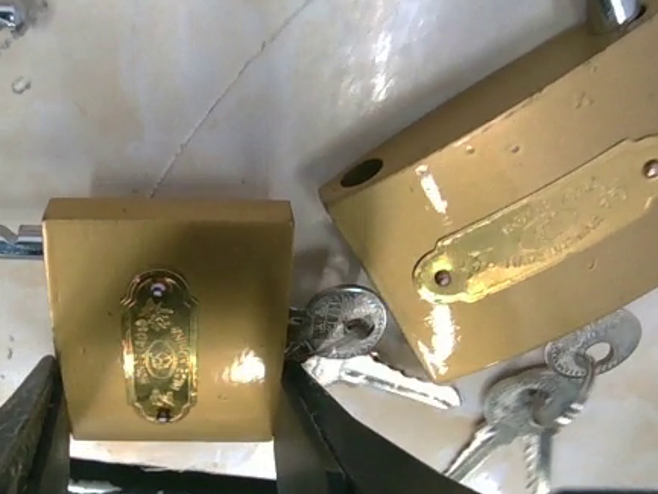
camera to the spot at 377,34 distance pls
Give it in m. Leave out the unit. 0.124
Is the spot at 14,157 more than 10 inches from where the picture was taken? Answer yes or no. no
